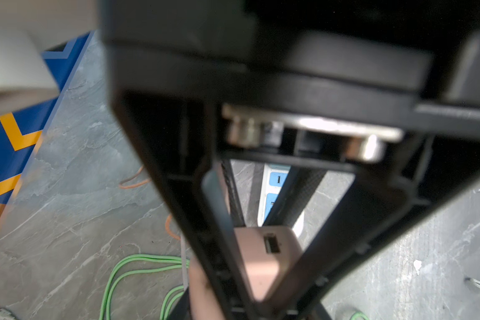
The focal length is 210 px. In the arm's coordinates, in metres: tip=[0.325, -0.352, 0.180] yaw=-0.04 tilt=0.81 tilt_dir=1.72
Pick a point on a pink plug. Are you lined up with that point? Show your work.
Pink plug: pixel (265, 274)
Spot straight below the gripper: (250, 291)
Offset right in the picture ≈ 0.011 m
Offset up in the picture ≈ 0.010 m
Picture right, in the arm's axes = (cos(yaw), sin(yaw)) = (cos(-0.04), sin(-0.04)) = (0.999, -0.040)
Picture up, in the arm's axes = (-sin(yaw), cos(yaw)) = (0.040, 0.999)
Move = offset right × picture right + offset up × picture up = 0.011 × (0.999, -0.040) + 0.010 × (0.040, 0.999) = (0.011, 0.010) m
Target = tip + move = (0.325, -0.352) + (0.011, 0.010) = (0.336, -0.342) m
Length of the move = √(0.011² + 0.010²) = 0.015 m
Lined up (within 0.02 m)? 0.015 < 0.02, so yes
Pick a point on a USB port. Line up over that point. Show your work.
USB port: pixel (271, 243)
Spot straight below the gripper: (250, 291)
Offset right in the picture ≈ 0.012 m
Offset up in the picture ≈ 0.020 m
Picture right, in the arm's axes = (cos(yaw), sin(yaw)) = (cos(-0.04), sin(-0.04)) = (0.999, -0.040)
Picture up, in the arm's axes = (-sin(yaw), cos(yaw)) = (0.040, 0.999)
Move = offset right × picture right + offset up × picture up = 0.012 × (0.999, -0.040) + 0.020 × (0.040, 0.999) = (0.013, 0.019) m
Target = tip + move = (0.325, -0.352) + (0.013, 0.019) = (0.338, -0.333) m
Length of the move = √(0.013² + 0.019²) = 0.023 m
Lined up before moving (within 0.02 m)? 0.023 ≥ 0.02, so no
